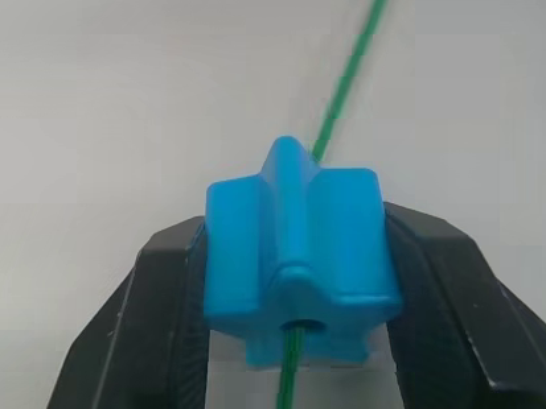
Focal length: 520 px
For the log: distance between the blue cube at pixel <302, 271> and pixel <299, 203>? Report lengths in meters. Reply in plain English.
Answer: The vector from the blue cube at pixel <302, 271> to pixel <299, 203> has a length of 0.012 meters.
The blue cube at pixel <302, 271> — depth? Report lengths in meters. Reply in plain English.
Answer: The z-distance from the camera to the blue cube at pixel <302, 271> is 0.073 meters.
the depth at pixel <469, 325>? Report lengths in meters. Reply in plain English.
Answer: Along the camera's viewing axis, pixel <469, 325> is 0.063 meters out.
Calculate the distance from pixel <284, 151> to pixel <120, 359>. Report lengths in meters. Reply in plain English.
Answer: A string stretched from pixel <284, 151> to pixel <120, 359> would measure 0.044 meters.
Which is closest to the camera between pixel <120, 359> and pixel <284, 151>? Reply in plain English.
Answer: From the camera's viewpoint, the closer of pixel <120, 359> and pixel <284, 151> is pixel <120, 359>.
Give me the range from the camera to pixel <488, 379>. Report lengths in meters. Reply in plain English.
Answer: Pixel <488, 379> is at a depth of 0.059 meters.
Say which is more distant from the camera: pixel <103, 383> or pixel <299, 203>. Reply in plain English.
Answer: Of pixel <103, 383> and pixel <299, 203>, the one with the larger depth is pixel <299, 203>.
